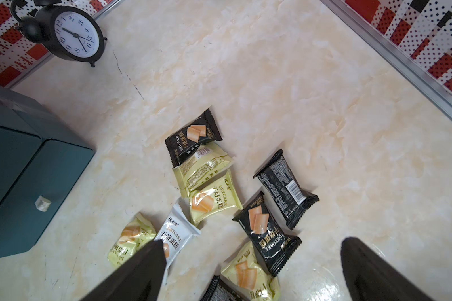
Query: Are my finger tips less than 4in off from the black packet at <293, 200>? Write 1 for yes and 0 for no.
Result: 0
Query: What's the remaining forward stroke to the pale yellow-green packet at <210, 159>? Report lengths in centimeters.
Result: 17.2cm
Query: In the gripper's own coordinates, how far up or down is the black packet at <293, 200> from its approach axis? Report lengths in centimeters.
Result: down 7.7cm
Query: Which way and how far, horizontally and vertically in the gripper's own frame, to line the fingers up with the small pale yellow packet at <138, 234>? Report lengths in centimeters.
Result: left 15.9cm; down 13.6cm
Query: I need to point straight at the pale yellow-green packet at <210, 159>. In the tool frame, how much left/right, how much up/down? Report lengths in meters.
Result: left 0.059m; down 0.050m
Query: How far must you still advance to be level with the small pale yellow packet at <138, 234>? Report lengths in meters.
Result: 0.124m
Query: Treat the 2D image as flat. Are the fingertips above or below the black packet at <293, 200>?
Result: below
